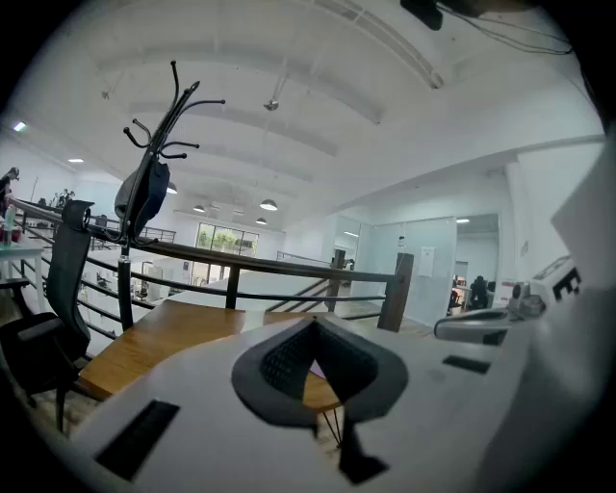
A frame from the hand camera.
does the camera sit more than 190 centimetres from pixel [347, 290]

Yes

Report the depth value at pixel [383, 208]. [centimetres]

Around 408 centimetres

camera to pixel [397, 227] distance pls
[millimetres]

Around 3676 millimetres

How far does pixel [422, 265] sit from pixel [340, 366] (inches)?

Around 153 inches

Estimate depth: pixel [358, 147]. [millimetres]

Around 2608 millimetres

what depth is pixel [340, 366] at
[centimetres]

Around 7 centimetres

